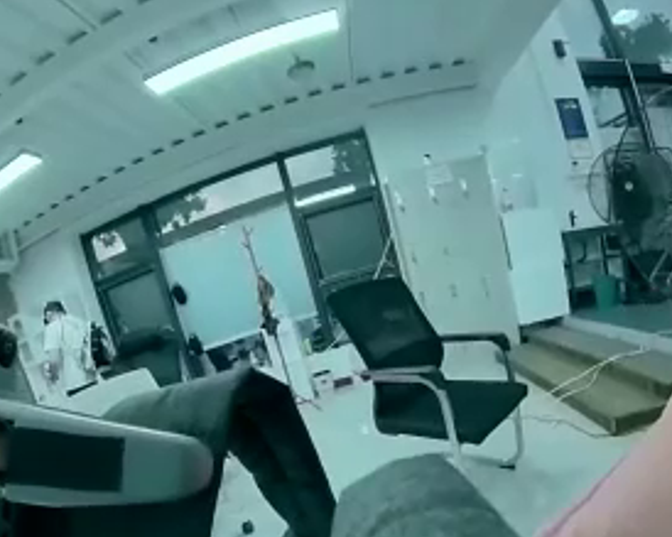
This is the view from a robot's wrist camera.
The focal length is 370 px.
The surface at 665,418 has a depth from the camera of 29.5 centimetres.
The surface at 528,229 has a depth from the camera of 327.3 centimetres.
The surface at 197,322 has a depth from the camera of 419.4 centimetres.
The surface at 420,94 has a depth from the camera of 382.9 centimetres.
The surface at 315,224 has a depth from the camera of 416.6 centimetres.
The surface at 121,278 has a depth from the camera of 425.2 centimetres.
